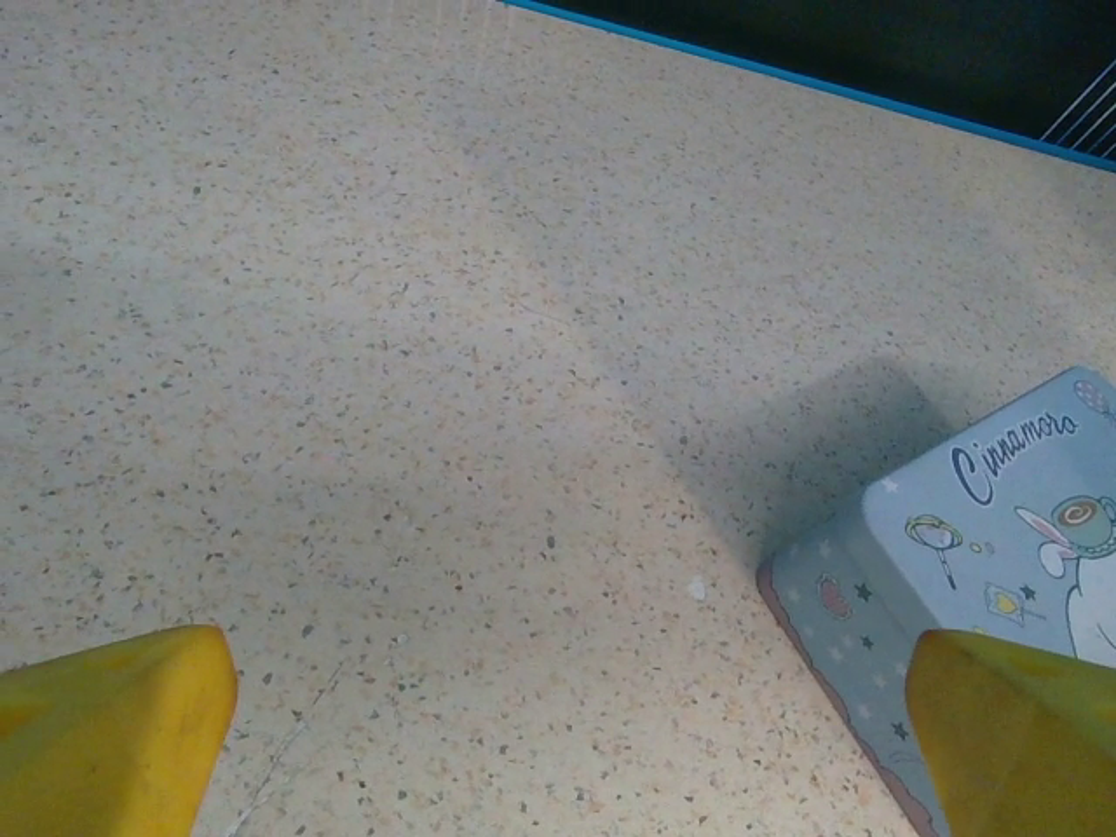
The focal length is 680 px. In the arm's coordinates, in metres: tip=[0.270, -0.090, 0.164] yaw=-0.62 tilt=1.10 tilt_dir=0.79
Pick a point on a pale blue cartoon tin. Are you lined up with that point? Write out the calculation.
Pale blue cartoon tin: at (989, 536)
Spot straight below the gripper: (427, 783)
Error right in the picture ≈ 0.175 m
Error up in the picture ≈ 0.076 m
Picture right, in the arm's axes = (cos(yaw), sin(yaw)) = (cos(-0.62), sin(-0.62)) = (0.814, -0.581)
Picture up, in the arm's axes = (-sin(yaw), cos(yaw)) = (0.581, 0.814)
Move = error right × picture right + error up × picture up = 0.175 × (0.814, -0.581) + 0.076 × (0.581, 0.814) = (0.187, -0.040) m
New position = tip + move = (0.270, -0.090) + (0.187, -0.040) = (0.457, -0.130) m
Length of the move = √(0.187² + (-0.040)²) = 0.191 m
Lined up (within 0.02 m)? 0.191 ≥ 0.02, so no
